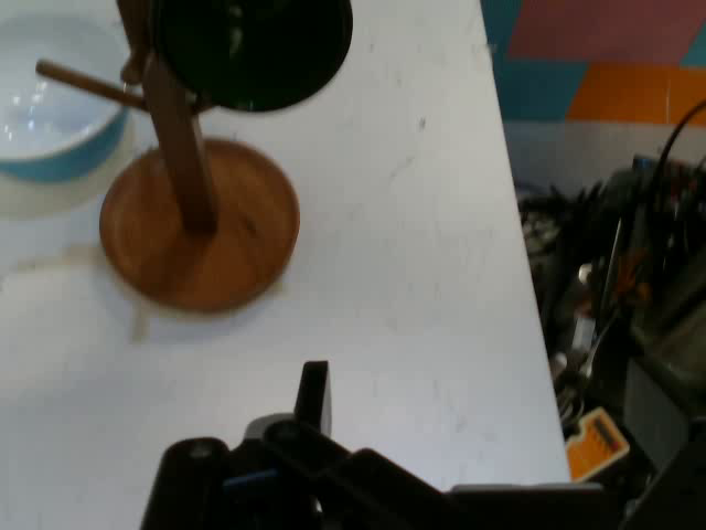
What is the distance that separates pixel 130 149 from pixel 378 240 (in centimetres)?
21.9

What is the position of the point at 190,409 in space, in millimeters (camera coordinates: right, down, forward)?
(-109, 97, 449)

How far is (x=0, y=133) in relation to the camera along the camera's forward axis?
0.544 meters

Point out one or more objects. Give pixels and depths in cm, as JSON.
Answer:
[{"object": "bowl", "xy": [55, 105], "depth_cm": 56.1}]

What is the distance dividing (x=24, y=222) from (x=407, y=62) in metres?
0.349

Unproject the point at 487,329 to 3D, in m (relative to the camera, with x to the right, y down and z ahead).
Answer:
(0.097, 0.047, 0.486)

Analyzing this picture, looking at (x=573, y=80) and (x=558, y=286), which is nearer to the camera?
(x=558, y=286)

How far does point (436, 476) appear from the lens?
437 mm

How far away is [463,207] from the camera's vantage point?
536mm

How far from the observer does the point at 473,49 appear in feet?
2.035

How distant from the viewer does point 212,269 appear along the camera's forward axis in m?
0.498

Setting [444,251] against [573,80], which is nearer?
[444,251]

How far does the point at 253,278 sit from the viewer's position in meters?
0.495

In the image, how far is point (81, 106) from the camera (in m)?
0.560

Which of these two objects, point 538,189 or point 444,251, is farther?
point 538,189

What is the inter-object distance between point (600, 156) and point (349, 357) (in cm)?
103.3

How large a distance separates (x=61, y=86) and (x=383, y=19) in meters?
0.293

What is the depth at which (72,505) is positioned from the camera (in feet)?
1.366
